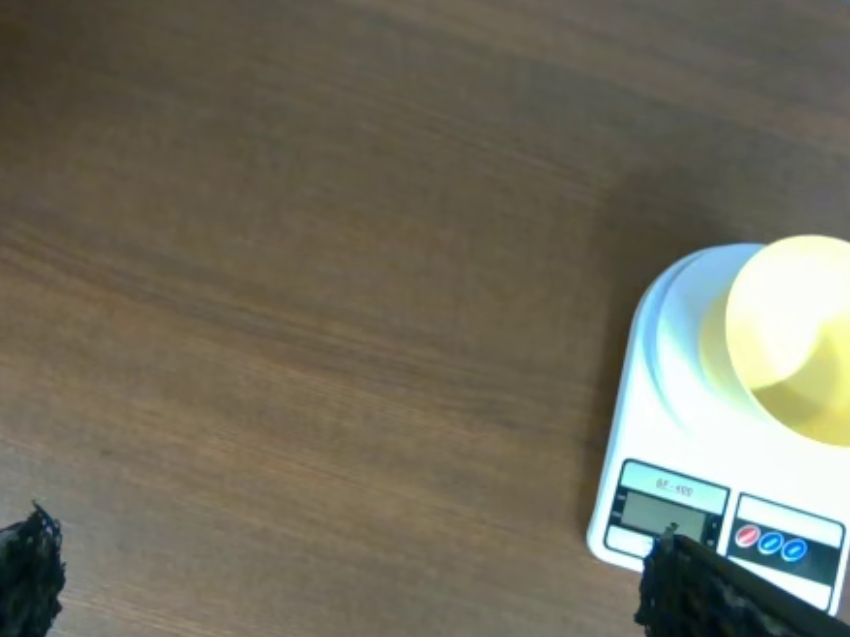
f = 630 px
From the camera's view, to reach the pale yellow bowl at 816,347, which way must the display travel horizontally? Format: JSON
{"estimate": "right"}
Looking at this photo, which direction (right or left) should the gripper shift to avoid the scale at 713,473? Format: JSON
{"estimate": "left"}
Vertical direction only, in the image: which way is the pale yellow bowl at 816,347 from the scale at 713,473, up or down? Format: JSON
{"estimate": "up"}
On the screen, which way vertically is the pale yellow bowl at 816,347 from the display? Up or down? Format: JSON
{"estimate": "up"}
